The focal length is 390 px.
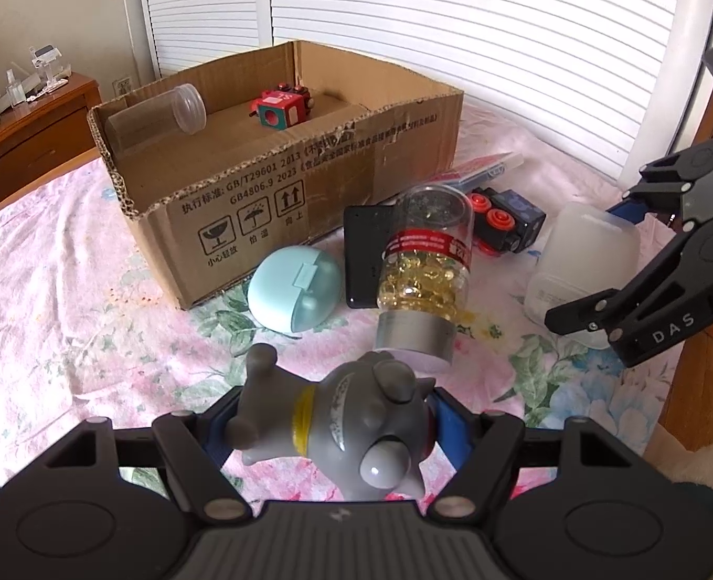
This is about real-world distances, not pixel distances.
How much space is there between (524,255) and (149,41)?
1519 millimetres

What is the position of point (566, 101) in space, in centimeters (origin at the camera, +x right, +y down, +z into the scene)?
(30.5, -27.2, 45.5)

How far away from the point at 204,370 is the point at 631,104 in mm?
577

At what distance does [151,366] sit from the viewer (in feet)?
0.643

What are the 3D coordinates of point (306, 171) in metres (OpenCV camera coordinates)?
(-0.028, -0.068, 0.217)

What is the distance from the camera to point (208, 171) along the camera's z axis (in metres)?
0.290

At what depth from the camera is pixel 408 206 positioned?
200 mm

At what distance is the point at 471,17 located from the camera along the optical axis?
18.24 inches

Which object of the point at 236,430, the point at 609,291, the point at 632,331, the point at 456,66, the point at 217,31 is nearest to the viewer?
the point at 236,430

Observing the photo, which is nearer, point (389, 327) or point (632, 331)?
point (632, 331)

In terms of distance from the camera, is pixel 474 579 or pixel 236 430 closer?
pixel 474 579

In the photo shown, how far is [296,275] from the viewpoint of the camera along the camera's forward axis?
0.215m

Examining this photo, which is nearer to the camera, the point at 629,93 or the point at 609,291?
the point at 609,291

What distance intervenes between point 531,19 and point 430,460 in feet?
1.833

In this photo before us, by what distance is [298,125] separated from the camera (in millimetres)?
337

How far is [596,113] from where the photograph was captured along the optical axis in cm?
43.3

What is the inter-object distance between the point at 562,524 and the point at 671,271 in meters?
0.150

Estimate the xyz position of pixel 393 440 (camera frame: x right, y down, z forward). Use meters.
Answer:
(0.012, 0.046, 0.115)

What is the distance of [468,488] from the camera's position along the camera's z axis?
6.5 centimetres

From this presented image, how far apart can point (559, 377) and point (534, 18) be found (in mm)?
493

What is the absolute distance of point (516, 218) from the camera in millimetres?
247

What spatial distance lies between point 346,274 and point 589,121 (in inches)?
18.36

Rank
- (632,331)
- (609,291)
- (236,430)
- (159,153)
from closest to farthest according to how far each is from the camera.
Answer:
(236,430), (632,331), (609,291), (159,153)
